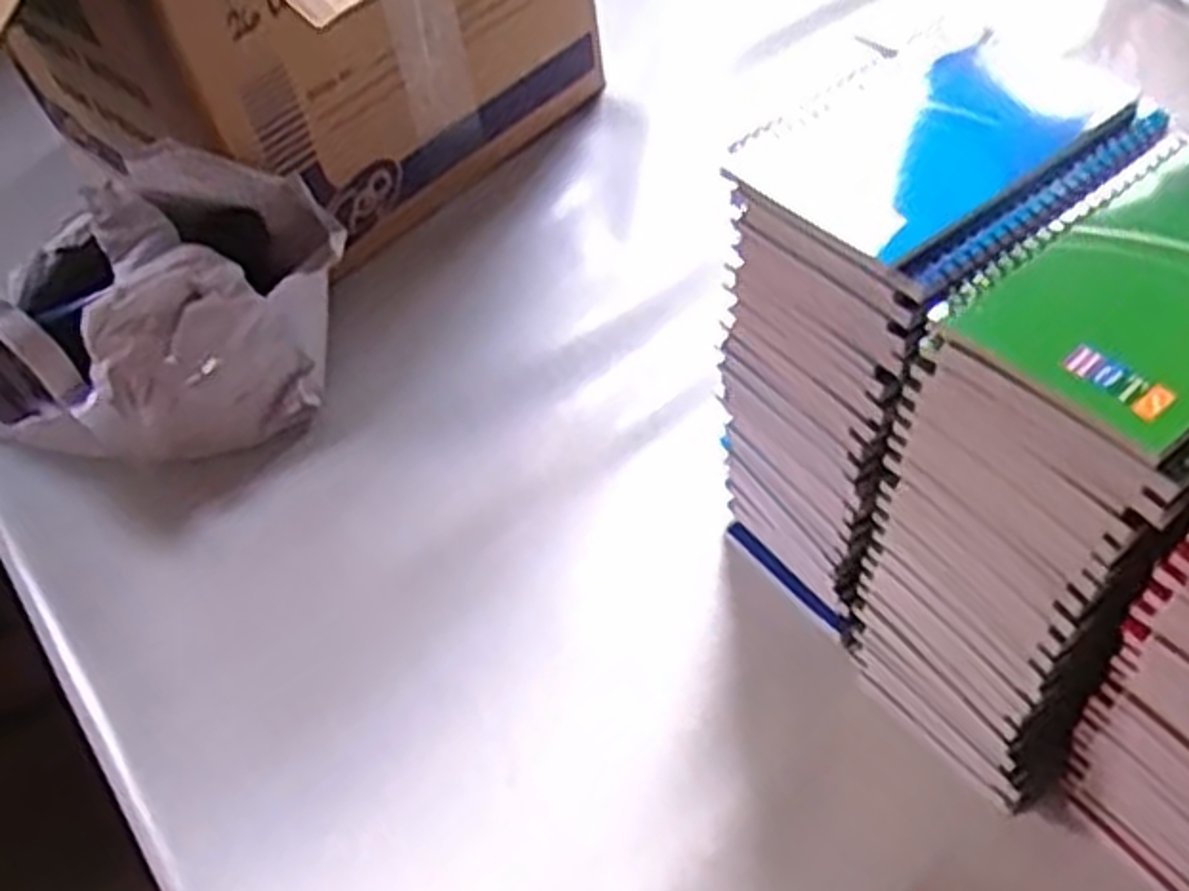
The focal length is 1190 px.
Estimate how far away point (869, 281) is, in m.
0.461
